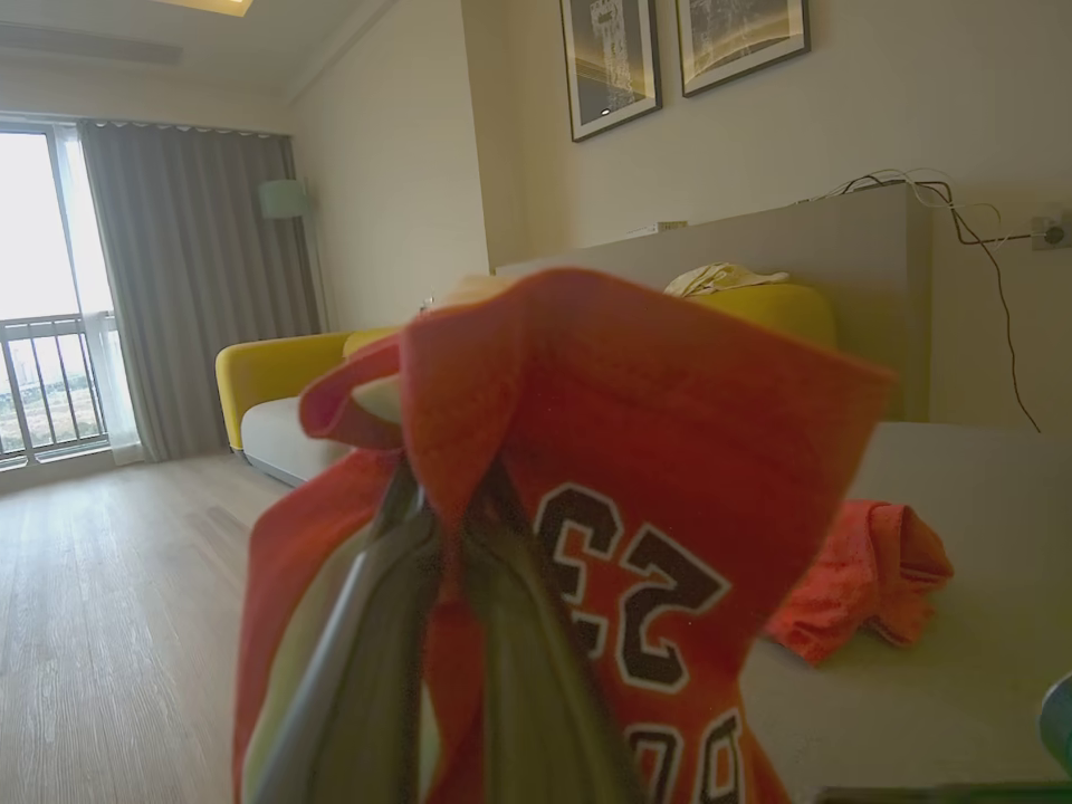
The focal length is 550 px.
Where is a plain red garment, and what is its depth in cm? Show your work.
Position in the image: (879, 567)
Edge pixels: (827, 656), (916, 515)
Span in the image = √((916 − 827)² + (656 − 515)²) = 167 px
Real span ≈ 13.8 cm
Depth = focal length × real span / span in the image = 550 × 13.8 / 167 = 45.4 cm
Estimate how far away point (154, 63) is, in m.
2.797
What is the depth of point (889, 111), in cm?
141.3
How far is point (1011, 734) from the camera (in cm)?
34.4
